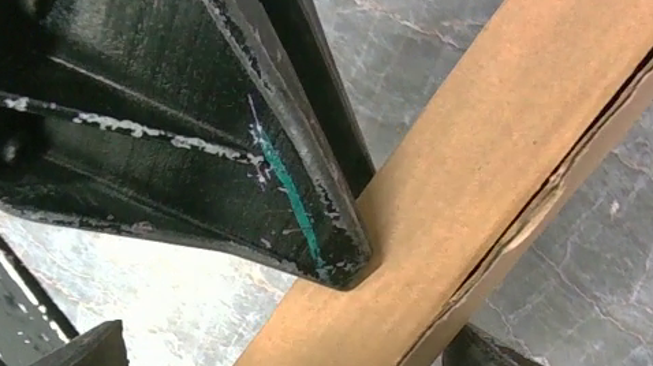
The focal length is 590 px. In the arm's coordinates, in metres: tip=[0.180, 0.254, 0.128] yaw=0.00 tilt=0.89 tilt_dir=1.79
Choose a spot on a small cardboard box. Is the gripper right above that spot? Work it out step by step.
Small cardboard box: pixel (616, 4)
Where the gripper would land: (283, 333)
Error right in the picture: about 0.072 m
Error up in the picture: about 0.068 m
Picture right, in the arm's axes = (cos(yaw), sin(yaw)) = (cos(0.00), sin(0.00)) = (1.000, 0.000)
Picture up, in the arm's axes = (-sin(yaw), cos(yaw)) = (0.000, 1.000)
Move = error right * picture right + error up * picture up = 0.072 * (1.000, 0.000) + 0.068 * (0.000, 1.000) = (0.072, 0.068) m
Target = tip + move = (0.180, 0.254) + (0.072, 0.068) = (0.252, 0.322) m
Distance to move = sqrt(0.072^2 + 0.068^2) = 0.099 m
Lined up (within 0.02 m)? 0.099 >= 0.02, so no
